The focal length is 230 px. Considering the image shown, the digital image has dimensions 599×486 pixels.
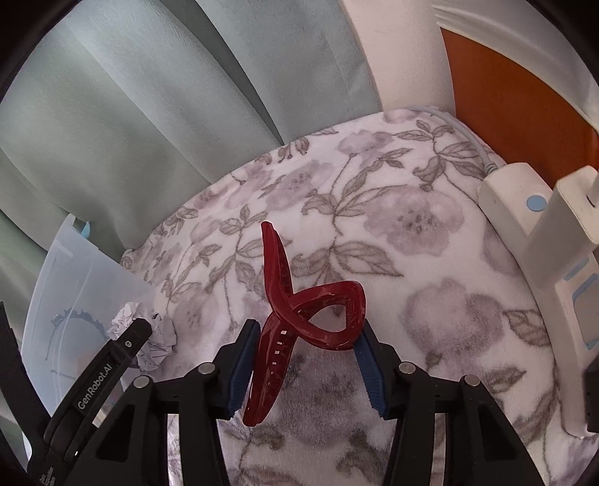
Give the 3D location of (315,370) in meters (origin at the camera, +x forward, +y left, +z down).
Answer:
(0.130, -0.007, 0.065)

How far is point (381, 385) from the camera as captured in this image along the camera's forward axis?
0.07m

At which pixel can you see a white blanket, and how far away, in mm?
(393, 224), 152 mm

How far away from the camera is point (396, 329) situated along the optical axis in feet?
0.39

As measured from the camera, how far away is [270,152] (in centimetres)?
26.1

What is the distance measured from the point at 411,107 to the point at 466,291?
0.22 m

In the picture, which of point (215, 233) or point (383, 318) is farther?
point (215, 233)

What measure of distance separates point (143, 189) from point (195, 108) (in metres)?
0.16

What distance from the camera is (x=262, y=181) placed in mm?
258

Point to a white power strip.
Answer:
(516, 194)

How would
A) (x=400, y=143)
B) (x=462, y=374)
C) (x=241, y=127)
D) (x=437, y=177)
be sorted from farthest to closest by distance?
(x=241, y=127)
(x=400, y=143)
(x=437, y=177)
(x=462, y=374)

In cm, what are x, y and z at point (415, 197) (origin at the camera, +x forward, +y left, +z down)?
(15.3, -8.4, -4.9)

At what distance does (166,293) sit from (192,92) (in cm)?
23.6

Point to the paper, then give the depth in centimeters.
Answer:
[157,336], 17.6 centimeters

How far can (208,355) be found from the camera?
0.17m

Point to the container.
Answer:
[75, 269]

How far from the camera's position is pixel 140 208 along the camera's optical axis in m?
0.30

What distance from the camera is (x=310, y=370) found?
13.1 cm

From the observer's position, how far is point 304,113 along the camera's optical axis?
221 millimetres

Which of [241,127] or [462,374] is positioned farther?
[241,127]

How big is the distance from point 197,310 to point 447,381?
0.21 meters
